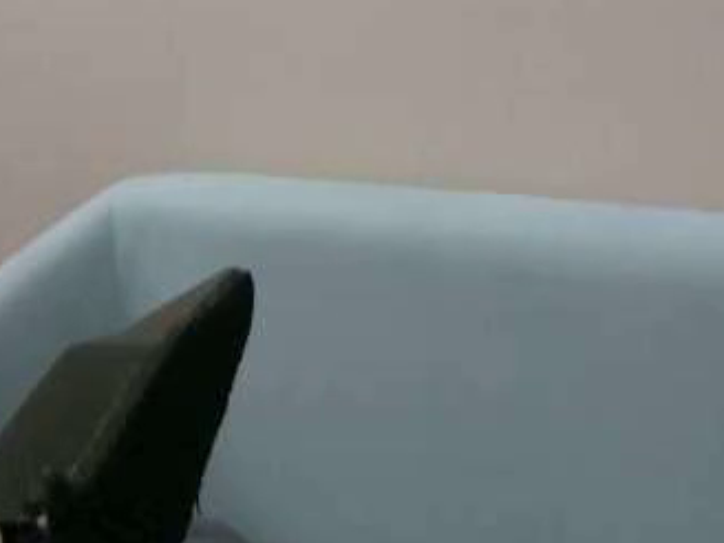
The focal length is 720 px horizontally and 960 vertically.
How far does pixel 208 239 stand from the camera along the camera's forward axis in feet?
3.186

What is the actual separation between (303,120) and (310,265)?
0.167 metres

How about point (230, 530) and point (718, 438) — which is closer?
point (718, 438)

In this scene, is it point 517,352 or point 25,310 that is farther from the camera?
point 25,310

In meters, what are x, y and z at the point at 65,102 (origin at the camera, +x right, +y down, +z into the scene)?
(-0.472, -0.204, 1.252)

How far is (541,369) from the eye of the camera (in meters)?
0.728

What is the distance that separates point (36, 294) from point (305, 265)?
0.363 m

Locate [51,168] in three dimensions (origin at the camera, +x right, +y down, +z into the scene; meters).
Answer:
(-0.514, -0.128, 1.303)

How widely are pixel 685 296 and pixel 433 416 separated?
1.017 ft

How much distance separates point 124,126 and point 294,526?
53.7 cm

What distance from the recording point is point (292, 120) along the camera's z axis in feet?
3.219

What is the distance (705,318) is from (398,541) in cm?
43.9

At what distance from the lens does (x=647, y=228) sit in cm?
66.0

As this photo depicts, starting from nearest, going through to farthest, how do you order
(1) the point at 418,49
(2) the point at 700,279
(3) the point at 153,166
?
1. (2) the point at 700,279
2. (1) the point at 418,49
3. (3) the point at 153,166

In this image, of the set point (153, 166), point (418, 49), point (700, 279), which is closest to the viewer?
point (700, 279)

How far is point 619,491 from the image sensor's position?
698 millimetres

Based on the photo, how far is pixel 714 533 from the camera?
0.645m

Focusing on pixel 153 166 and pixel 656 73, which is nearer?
pixel 656 73

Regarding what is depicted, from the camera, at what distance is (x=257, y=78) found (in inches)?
39.50

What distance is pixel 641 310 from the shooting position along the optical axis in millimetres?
653

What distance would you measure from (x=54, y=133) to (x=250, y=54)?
0.456 m

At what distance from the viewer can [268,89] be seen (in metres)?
0.996

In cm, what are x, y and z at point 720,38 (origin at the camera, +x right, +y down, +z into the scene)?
(34.7, -17.0, 65.2)
